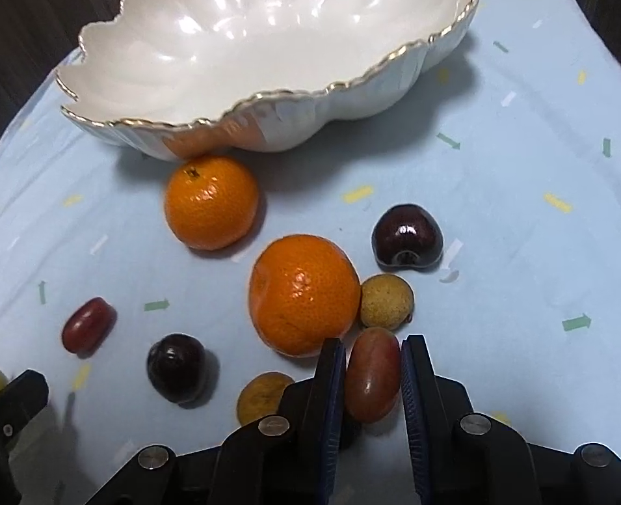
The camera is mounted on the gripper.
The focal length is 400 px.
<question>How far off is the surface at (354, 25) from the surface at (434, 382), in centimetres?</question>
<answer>Somewhere around 28.0 cm.</answer>
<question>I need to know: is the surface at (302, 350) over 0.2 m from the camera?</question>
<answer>No.</answer>
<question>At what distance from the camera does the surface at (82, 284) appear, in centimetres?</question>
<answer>Close to 20.5 cm.</answer>
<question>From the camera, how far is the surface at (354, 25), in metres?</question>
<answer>0.277 m, roughly.</answer>
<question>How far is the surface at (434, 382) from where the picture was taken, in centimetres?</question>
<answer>The surface at (434, 382) sits about 8.9 cm away.</answer>
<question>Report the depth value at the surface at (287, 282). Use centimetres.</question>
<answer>Estimated at 13.9 cm.</answer>
